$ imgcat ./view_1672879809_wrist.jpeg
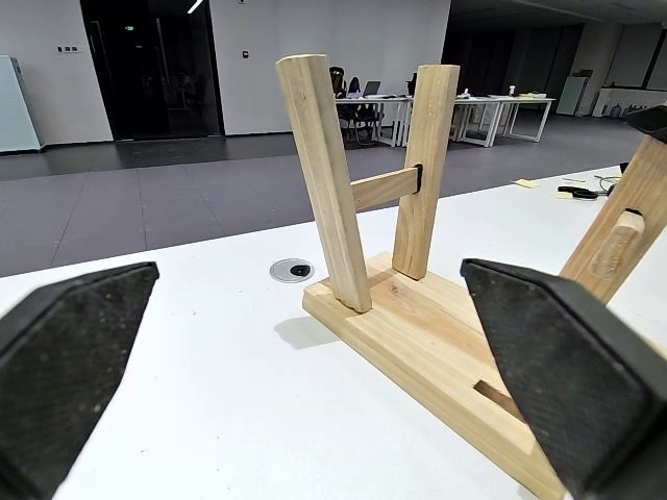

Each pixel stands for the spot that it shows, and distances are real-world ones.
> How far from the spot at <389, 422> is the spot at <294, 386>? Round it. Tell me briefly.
My estimate is 8 cm.
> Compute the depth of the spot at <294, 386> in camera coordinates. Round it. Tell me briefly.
26 cm, roughly.
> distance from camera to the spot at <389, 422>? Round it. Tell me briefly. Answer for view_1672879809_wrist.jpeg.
Looks like 23 cm.
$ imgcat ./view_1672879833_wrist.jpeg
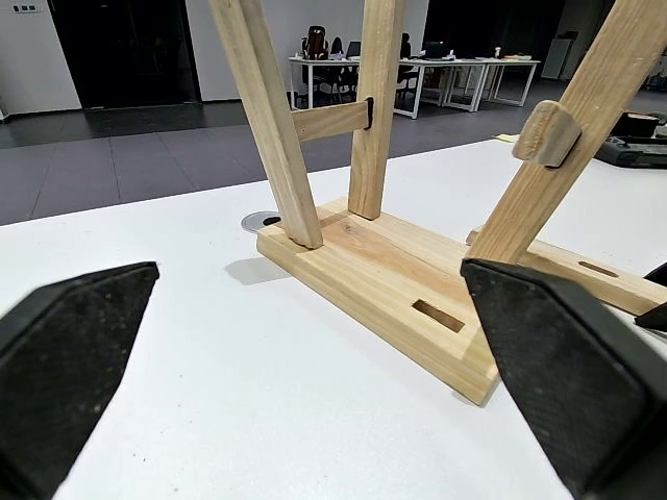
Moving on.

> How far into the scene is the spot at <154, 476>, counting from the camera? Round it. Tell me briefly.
16 cm or so.
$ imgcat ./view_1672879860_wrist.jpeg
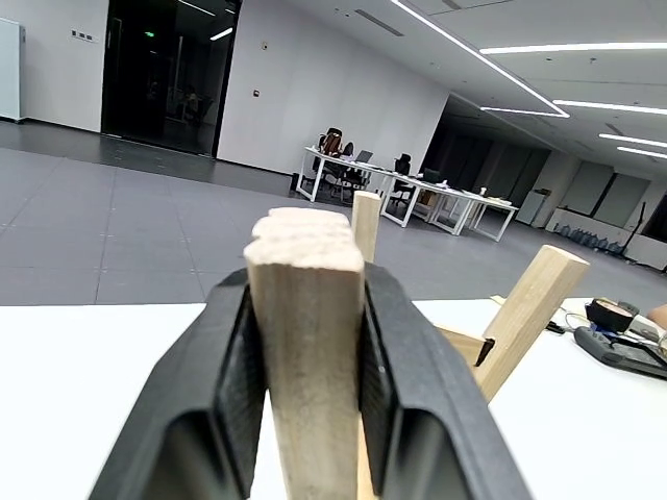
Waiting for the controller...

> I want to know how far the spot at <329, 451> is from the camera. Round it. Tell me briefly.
Around 8 cm.
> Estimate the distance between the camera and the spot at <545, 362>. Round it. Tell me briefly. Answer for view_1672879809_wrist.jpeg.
Looks like 6 cm.
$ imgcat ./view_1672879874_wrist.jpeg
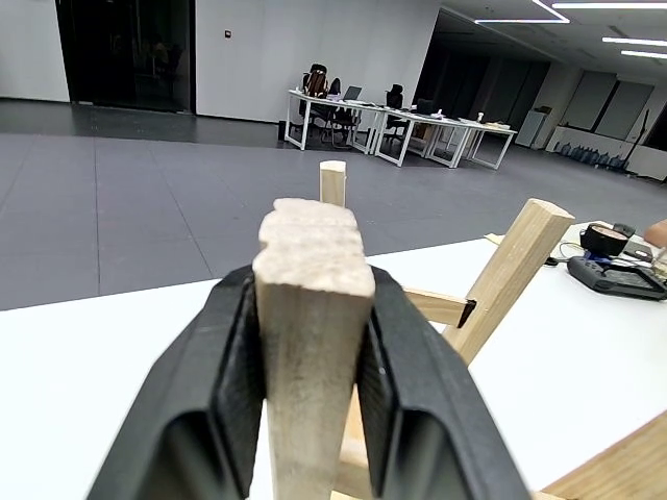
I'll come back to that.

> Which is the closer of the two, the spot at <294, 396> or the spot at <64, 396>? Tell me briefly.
The spot at <294, 396> is closer to the camera.
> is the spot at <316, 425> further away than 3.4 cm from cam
Yes.
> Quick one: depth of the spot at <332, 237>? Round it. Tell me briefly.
Depth: 8 cm.
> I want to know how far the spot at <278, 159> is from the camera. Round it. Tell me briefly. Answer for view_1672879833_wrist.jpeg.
25 cm or so.
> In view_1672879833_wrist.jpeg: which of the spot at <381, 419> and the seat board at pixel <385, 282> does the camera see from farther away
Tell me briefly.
the seat board at pixel <385, 282>
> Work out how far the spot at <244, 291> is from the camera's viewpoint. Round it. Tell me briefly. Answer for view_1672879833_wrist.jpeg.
Roughly 29 cm.
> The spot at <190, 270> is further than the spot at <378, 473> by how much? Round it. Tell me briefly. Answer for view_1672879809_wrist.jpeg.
Estimated 21 cm.
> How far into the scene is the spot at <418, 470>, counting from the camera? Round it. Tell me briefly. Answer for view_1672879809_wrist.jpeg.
Roughly 20 cm from the viewpoint.
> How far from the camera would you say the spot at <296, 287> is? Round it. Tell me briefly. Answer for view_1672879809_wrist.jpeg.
It's 39 cm away.
